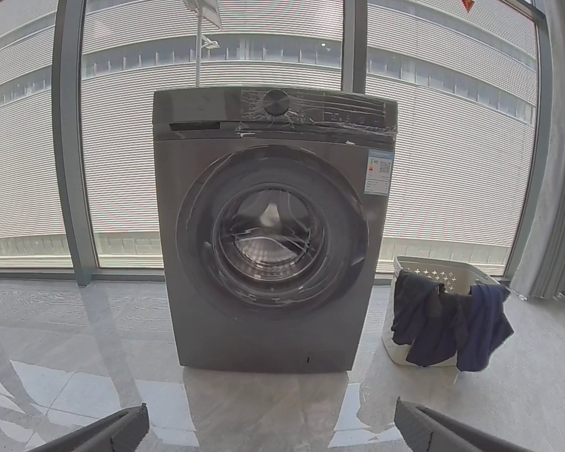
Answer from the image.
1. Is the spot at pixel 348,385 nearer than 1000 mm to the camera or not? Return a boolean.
True
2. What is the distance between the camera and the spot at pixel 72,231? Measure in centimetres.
Around 122.9 cm
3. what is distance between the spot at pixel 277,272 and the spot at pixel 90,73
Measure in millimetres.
Around 1520 mm
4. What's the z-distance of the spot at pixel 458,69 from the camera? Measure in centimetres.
Around 133.0 cm
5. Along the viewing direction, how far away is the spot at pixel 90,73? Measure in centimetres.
Around 118.3 cm
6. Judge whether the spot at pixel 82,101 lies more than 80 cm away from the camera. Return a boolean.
True
